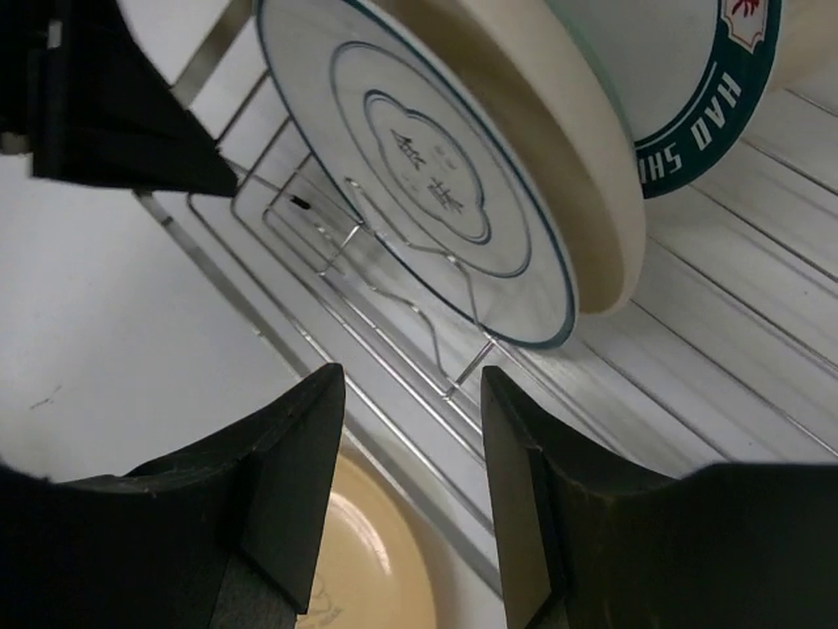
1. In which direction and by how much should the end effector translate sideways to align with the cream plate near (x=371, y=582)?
2.9 cm to the left
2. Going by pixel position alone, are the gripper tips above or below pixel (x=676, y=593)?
above
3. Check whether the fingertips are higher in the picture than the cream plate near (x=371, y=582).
yes
